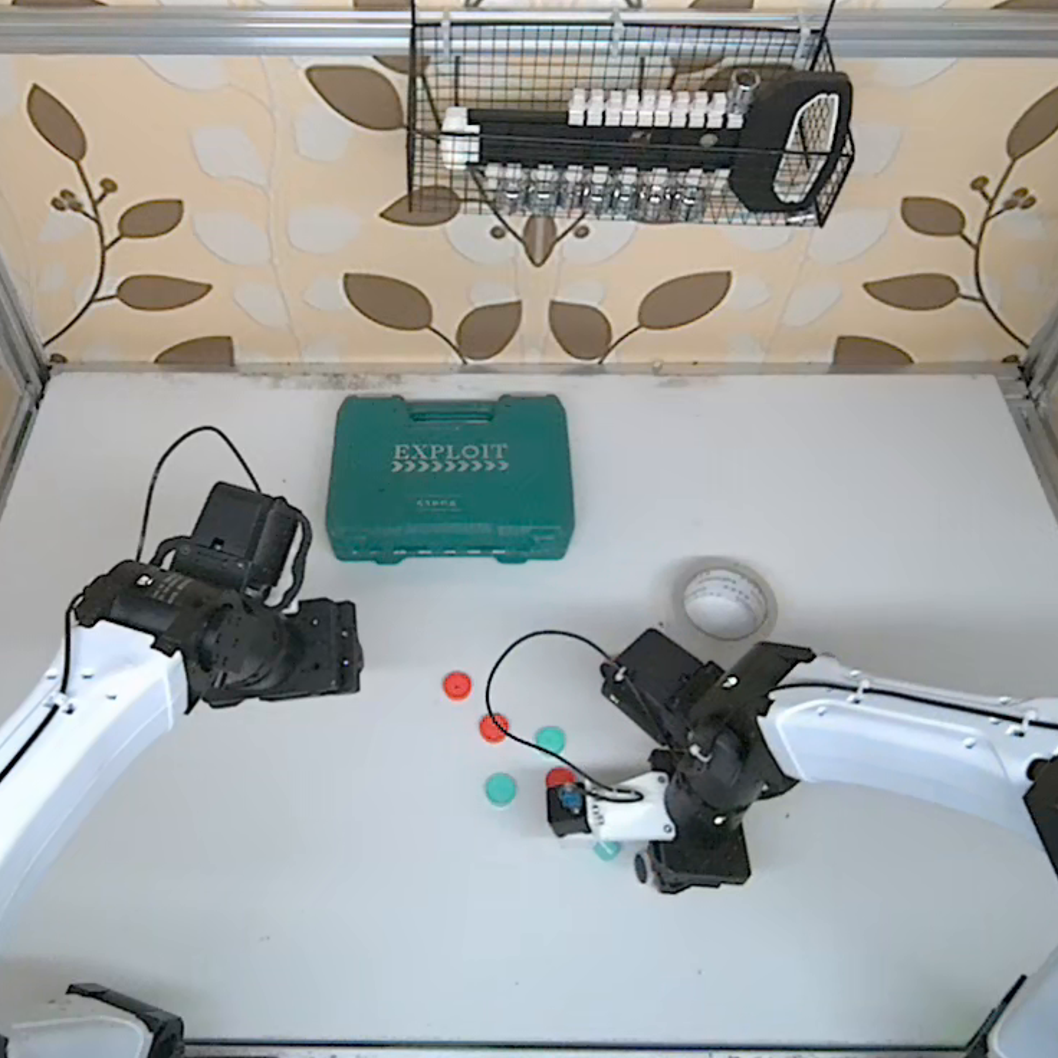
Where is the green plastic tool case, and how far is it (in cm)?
(493, 480), 107.5 cm
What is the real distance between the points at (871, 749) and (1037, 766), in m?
0.10
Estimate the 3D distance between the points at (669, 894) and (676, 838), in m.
0.10
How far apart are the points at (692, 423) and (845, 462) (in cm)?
17.6
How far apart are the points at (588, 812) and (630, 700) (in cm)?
9.4
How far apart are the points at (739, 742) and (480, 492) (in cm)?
46.9
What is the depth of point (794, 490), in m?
1.10
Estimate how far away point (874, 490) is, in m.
1.11
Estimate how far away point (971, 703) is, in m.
0.55
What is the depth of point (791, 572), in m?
1.02
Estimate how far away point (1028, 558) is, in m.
1.09
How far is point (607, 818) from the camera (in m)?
0.80
